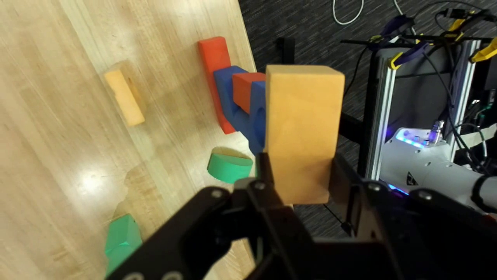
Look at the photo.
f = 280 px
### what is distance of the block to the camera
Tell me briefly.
162 mm from the camera.

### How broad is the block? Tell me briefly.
42 mm or so.

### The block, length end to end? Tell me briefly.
85 mm end to end.

